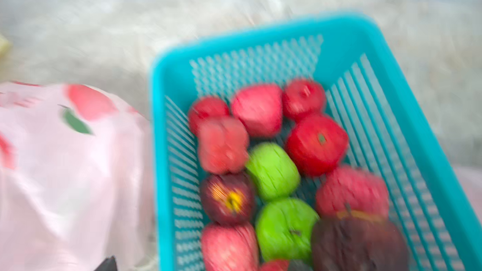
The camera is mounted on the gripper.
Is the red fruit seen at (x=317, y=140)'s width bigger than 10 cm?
Nope
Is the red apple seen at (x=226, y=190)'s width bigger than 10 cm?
Nope
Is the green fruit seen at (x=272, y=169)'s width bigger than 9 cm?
Nope
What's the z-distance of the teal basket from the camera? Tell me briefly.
Maybe 28.5 cm.
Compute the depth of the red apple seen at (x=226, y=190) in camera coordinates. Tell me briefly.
It's 24.3 cm away.
